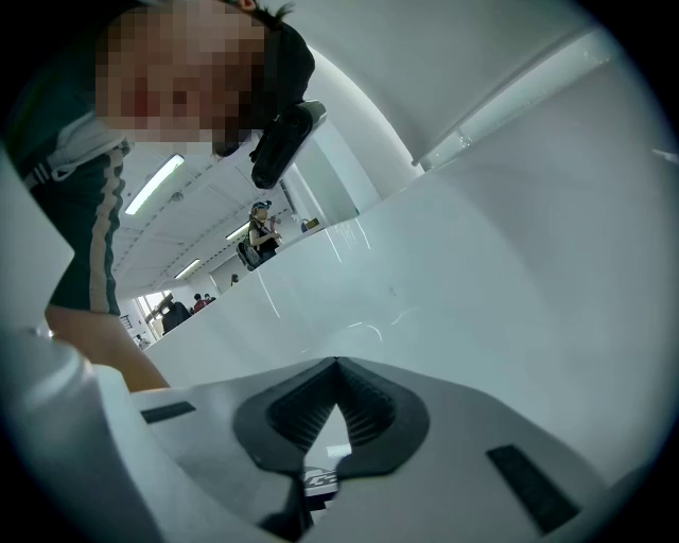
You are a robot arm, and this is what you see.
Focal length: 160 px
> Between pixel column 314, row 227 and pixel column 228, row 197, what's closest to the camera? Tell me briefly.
That would be pixel column 314, row 227.
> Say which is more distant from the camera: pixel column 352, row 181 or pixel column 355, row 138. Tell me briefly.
Pixel column 352, row 181 is the farther one.
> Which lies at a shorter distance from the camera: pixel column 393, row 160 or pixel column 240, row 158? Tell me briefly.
Closer: pixel column 393, row 160
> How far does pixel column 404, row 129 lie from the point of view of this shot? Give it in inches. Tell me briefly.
Maybe 13.8 in.
